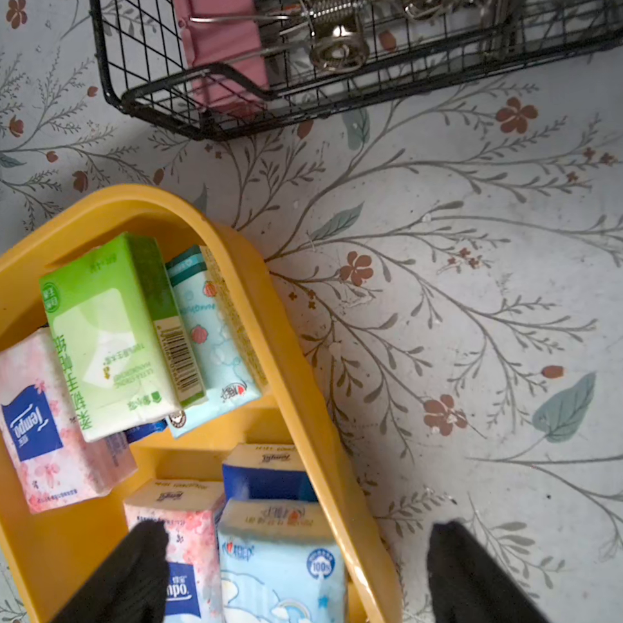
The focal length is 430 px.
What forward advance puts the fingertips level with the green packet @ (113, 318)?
Approx. 3.8 in
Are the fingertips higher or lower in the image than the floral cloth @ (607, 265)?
Lower
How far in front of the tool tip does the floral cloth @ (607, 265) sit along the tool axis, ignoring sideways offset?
Approx. 4.3 in
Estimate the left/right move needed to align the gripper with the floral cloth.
5.0 in right
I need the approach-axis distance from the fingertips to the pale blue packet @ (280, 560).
Approx. 1.8 in
